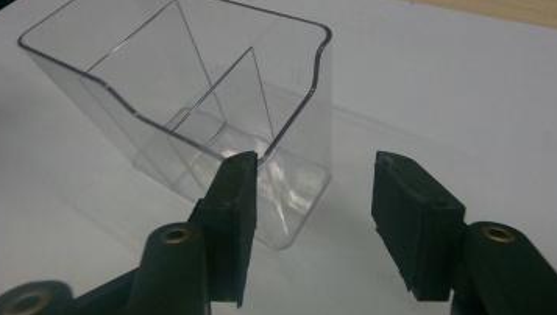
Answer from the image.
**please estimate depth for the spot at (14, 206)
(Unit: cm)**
The depth is 23 cm.

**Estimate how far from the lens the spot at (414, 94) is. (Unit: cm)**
Estimated at 24 cm.

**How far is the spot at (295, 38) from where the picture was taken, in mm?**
Depth: 139 mm.

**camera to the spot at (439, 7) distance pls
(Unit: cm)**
Approximately 29 cm.

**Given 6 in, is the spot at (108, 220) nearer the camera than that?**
Nope.

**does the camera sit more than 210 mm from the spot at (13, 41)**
Yep.

